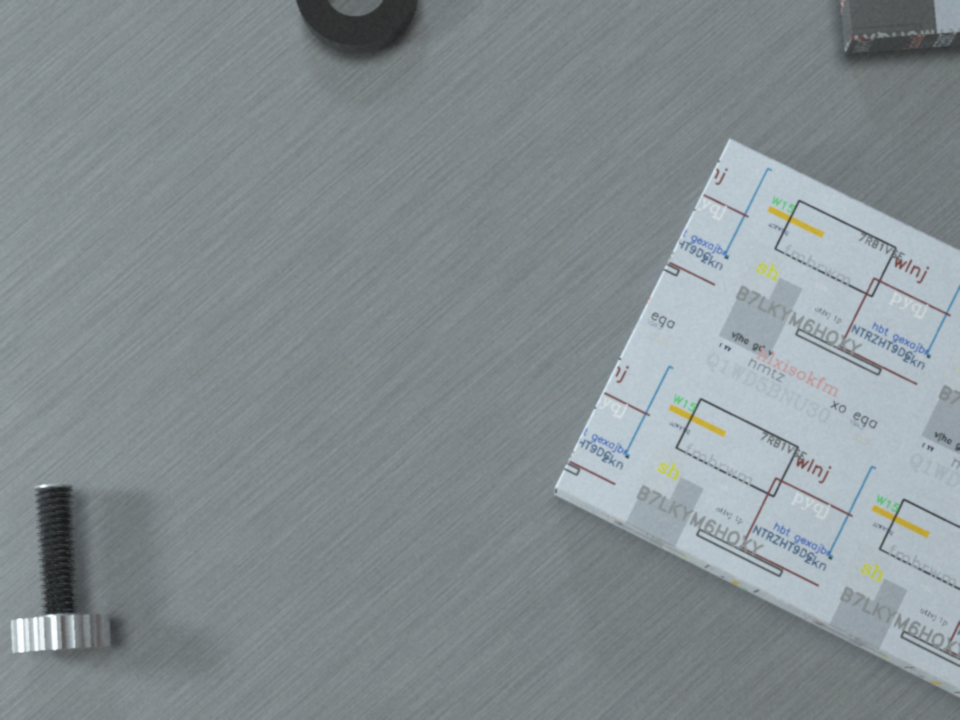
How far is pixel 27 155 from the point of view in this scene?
1389 mm

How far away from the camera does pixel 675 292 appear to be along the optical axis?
132.3cm

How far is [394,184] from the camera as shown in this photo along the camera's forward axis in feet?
4.537

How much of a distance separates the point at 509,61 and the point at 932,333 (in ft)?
0.841

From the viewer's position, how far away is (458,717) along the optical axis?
1351mm

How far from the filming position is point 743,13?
1389 mm

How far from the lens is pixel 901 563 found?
130.6cm

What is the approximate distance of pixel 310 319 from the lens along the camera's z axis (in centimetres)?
137.6

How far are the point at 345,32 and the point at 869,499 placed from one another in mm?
350

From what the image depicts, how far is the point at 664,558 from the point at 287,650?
19.3cm

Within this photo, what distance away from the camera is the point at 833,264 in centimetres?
132.3

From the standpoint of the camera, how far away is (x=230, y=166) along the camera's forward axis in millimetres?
1386

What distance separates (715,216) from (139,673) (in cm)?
36.4

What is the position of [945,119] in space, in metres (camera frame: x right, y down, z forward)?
(0.235, -0.122, 1.381)

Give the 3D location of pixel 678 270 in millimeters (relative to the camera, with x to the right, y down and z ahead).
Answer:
(96, -43, 1324)

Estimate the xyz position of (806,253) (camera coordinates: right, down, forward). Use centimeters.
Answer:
(15.8, -5.2, 132.4)

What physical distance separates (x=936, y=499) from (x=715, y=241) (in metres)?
0.163

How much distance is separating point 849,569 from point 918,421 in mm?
79
